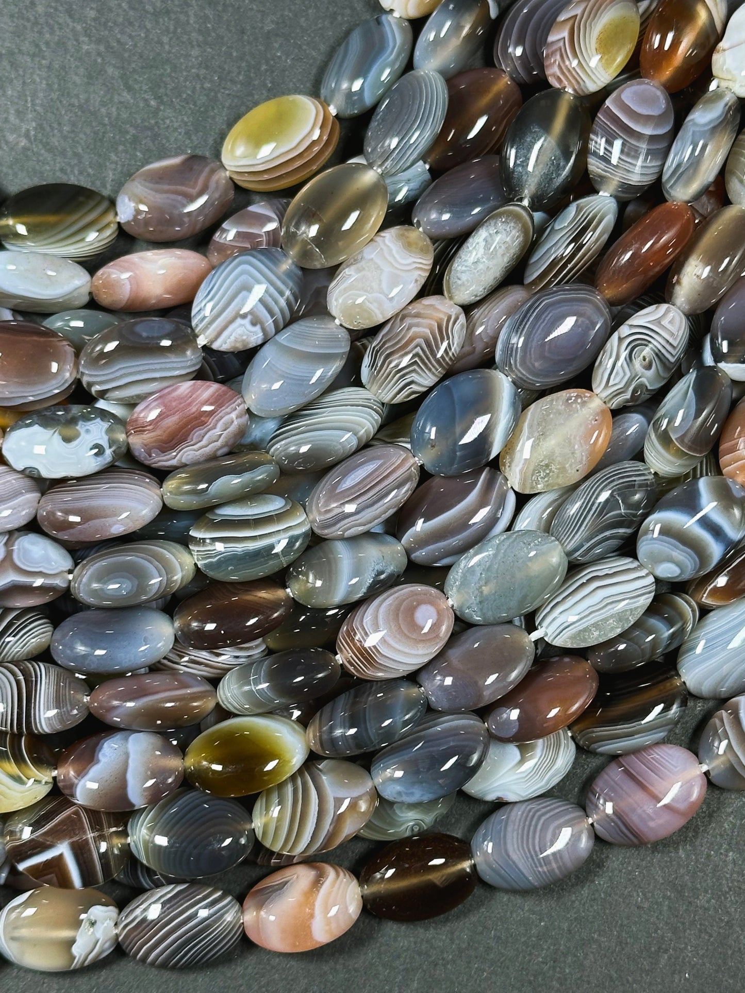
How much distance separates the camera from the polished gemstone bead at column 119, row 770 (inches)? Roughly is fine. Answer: 8 in
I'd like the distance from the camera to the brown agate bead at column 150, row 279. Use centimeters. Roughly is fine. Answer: 20 cm
